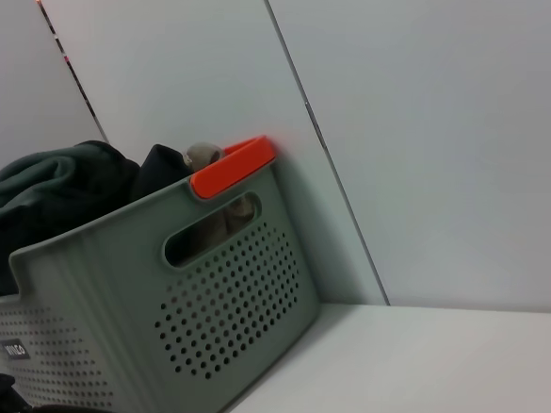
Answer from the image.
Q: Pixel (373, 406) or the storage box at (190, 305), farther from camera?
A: The storage box at (190, 305) is the farther one.
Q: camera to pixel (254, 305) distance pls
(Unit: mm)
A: 519 mm from the camera.
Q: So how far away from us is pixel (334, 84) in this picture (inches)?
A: Depth: 18.8 in.
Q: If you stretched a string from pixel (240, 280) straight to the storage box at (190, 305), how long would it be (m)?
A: Around 0.057 m.
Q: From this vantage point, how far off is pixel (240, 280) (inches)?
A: The camera is 20.1 in from pixel (240, 280).
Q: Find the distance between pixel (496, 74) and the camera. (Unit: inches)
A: Approximately 15.0 in.
